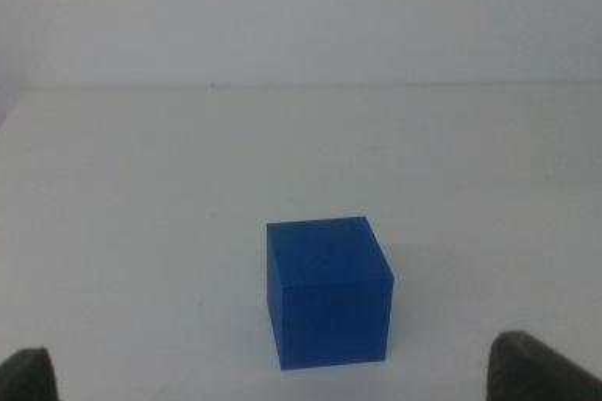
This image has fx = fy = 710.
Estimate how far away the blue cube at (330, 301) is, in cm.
33.8
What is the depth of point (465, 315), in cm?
36.8
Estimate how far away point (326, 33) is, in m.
0.613
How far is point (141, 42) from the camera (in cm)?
61.9
